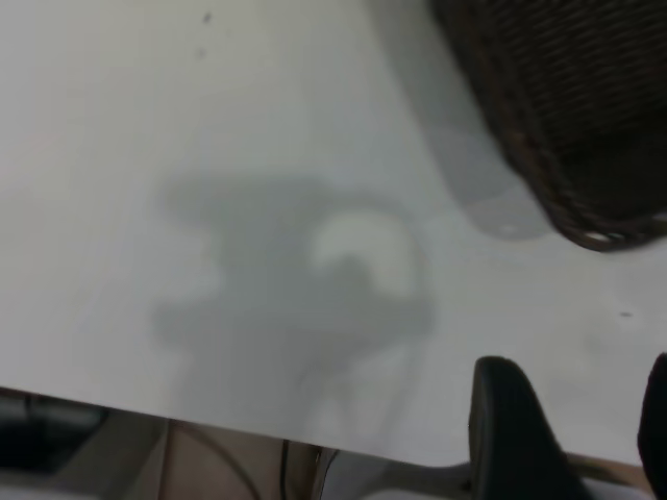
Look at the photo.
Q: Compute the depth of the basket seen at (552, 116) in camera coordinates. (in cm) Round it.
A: approximately 37 centimeters
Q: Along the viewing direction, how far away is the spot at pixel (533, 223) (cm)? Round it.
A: approximately 38 centimeters
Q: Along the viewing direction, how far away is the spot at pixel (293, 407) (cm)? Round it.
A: approximately 38 centimeters
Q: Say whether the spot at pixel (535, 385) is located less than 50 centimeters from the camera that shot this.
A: yep
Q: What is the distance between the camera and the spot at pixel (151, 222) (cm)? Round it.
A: approximately 36 centimeters
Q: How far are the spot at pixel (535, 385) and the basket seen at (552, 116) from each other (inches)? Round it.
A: approximately 6 inches
